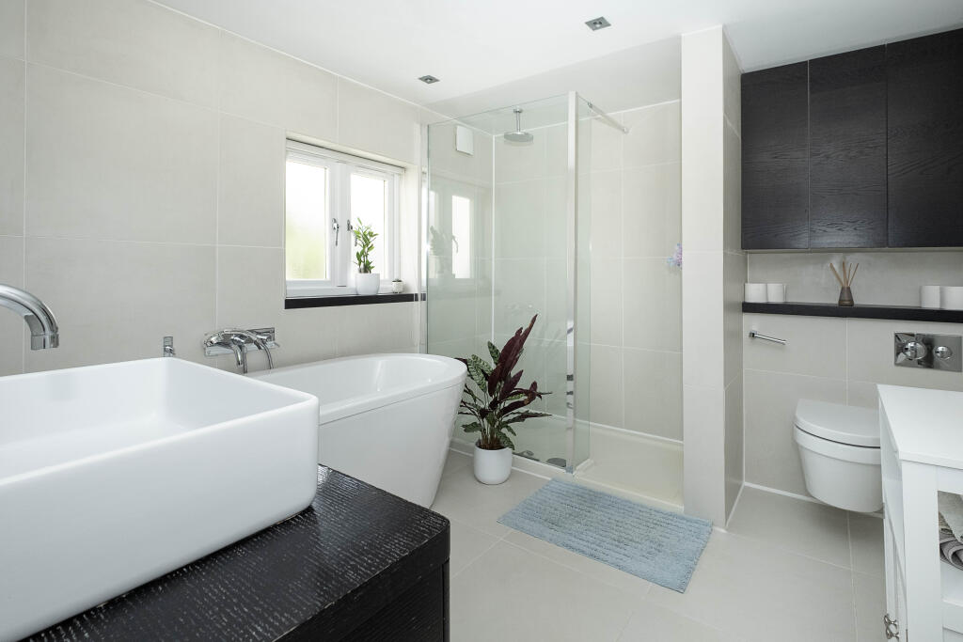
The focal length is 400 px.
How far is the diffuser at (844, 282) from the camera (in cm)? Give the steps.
Edge pixels: (844, 258), (844, 307)
True size ~ 24.0 cm
Apparent size = 307 - 258 = 49 px
Depth = focal length * true size / apparent size = 400 * 24.0 / 49 = 195.9 cm
